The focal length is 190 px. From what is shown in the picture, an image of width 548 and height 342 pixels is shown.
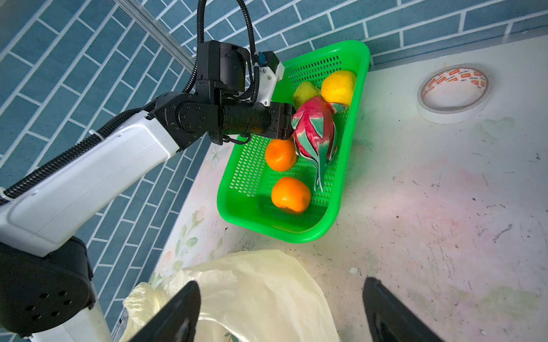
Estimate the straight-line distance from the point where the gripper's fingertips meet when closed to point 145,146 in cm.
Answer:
22.2

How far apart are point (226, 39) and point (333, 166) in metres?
0.466

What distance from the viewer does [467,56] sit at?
34.5cm

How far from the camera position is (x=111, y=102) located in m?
0.539

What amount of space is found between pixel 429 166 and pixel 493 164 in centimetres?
7.2

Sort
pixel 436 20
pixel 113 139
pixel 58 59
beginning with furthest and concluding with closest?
pixel 58 59 → pixel 436 20 → pixel 113 139

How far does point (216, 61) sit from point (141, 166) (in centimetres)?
16.6

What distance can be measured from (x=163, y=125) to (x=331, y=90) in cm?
31.0

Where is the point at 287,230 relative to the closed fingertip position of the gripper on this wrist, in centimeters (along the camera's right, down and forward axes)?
(1.5, 2.5, 20.6)

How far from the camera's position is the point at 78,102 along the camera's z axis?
490mm

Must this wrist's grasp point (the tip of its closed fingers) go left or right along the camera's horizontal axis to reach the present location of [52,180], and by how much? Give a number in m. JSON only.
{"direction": "left", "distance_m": 0.213}

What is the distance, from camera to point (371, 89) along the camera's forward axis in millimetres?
429

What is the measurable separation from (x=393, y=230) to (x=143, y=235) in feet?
2.349

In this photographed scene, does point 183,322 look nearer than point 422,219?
Yes

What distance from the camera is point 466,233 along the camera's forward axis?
0.259m

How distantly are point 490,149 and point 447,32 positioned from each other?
236mm

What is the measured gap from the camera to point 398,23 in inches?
14.95

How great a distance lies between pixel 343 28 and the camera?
42.3cm

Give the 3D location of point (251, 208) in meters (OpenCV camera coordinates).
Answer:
(-0.063, 0.064, 0.443)

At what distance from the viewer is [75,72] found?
1.580 ft

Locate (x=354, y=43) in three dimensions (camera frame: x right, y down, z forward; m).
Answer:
(0.141, -0.238, 0.361)

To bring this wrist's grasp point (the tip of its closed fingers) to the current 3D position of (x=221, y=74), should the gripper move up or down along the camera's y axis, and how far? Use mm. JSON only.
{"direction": "up", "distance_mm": 192}

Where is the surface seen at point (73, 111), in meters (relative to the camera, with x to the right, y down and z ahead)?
(-0.516, -0.162, 0.485)

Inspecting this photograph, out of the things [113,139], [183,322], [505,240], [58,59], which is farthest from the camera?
[58,59]

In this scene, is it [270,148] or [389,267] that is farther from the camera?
[270,148]

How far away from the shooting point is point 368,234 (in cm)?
32.1

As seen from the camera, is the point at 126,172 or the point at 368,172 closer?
the point at 126,172
